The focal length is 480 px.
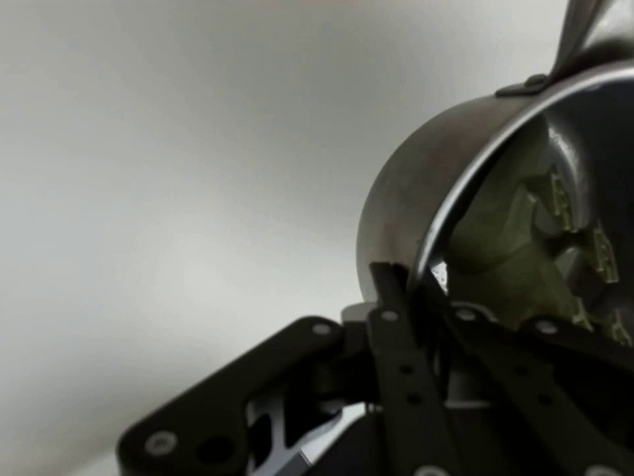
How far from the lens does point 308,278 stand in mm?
293

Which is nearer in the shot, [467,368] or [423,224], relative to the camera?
[467,368]

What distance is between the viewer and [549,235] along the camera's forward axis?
0.198 meters

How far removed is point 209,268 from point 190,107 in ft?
0.292

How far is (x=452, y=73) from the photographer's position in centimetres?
27.2

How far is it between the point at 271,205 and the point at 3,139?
134 mm

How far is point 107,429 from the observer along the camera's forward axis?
29.6cm

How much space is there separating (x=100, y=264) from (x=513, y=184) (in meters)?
0.210

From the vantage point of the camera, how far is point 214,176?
261mm

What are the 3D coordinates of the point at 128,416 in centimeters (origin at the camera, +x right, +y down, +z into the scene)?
(-11.6, 10.9, 29.6)

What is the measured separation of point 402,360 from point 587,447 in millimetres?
36

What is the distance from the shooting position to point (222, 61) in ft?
0.796

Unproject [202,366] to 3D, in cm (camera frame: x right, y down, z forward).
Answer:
(-7.0, 7.9, 29.6)

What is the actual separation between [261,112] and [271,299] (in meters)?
0.109

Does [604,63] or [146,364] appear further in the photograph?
[146,364]

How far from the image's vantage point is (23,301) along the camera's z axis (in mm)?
259

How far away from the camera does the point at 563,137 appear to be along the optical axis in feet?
0.725

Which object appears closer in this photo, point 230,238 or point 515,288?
point 515,288

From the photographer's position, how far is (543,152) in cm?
18.9

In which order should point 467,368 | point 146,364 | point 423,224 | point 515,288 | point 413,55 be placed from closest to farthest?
point 467,368
point 423,224
point 515,288
point 413,55
point 146,364

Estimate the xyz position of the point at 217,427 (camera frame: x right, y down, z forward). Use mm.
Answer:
(-18, 35, 88)

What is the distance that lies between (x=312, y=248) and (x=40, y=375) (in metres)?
0.171

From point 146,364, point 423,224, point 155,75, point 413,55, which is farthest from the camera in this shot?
point 146,364
